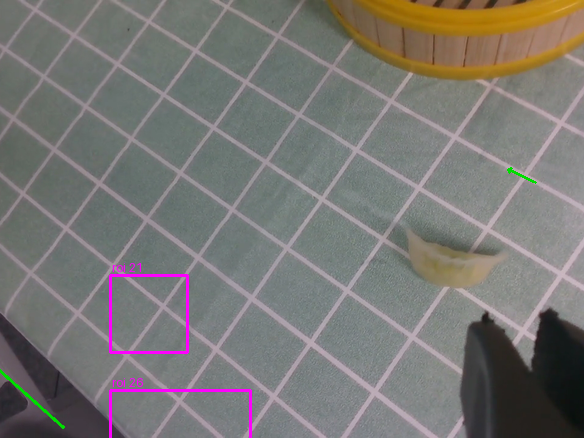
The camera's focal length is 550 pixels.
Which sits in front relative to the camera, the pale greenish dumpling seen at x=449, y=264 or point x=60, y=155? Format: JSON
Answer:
{"result": "pale greenish dumpling seen at x=449, y=264"}
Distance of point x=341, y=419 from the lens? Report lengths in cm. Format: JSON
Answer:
{"result_cm": 32.9}
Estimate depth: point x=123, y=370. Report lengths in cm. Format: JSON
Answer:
{"result_cm": 36.9}
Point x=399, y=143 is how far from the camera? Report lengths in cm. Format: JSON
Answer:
{"result_cm": 35.8}
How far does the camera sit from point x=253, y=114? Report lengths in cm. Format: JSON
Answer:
{"result_cm": 38.7}
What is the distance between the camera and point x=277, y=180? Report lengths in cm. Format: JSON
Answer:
{"result_cm": 37.2}
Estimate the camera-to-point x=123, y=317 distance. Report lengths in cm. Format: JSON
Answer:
{"result_cm": 37.7}
